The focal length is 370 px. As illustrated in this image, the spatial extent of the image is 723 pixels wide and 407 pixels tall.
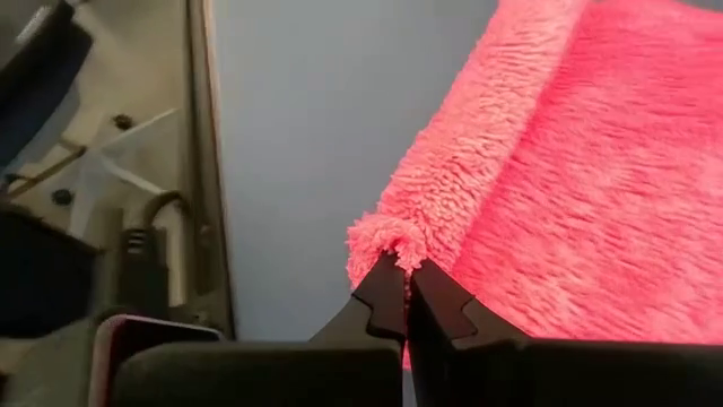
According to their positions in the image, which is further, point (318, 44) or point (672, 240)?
point (318, 44)

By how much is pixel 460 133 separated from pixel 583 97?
0.056m

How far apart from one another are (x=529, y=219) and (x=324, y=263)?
0.078m

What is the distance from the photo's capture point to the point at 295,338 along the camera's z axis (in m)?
0.137

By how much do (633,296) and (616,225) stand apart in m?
0.024

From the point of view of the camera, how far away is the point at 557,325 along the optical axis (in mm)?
115

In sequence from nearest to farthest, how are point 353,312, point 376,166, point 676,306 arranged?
point 353,312
point 676,306
point 376,166

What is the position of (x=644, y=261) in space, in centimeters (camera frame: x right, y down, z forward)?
(9.1, 1.8, 11.7)

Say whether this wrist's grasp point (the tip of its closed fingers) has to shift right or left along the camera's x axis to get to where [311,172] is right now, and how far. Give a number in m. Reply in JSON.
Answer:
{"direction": "left", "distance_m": 0.035}

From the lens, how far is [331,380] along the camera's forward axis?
0.034 meters

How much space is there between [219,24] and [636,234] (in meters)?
0.266

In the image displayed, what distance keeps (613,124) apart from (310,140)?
12.7 centimetres

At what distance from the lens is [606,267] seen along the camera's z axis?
0.119 meters

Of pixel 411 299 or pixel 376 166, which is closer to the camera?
pixel 411 299

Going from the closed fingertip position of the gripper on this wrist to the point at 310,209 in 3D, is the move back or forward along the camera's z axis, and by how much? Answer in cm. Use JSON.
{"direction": "forward", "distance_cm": 5.1}

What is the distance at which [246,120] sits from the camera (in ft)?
0.651

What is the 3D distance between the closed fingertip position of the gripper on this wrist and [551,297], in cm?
5.2

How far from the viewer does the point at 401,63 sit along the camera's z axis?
7.15 inches

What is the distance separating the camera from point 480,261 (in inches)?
4.80

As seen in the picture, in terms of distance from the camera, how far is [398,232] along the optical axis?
102mm

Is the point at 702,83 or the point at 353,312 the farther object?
the point at 702,83

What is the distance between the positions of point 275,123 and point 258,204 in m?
0.047

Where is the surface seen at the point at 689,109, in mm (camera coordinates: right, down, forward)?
(117, -35, 130)

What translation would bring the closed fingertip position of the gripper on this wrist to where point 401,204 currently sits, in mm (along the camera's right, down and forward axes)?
(1, -19, 5)

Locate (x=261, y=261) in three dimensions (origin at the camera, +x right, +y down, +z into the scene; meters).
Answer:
(-0.044, 0.024, 0.156)

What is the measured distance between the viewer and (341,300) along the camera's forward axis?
0.452ft

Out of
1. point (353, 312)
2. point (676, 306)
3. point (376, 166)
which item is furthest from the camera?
point (376, 166)
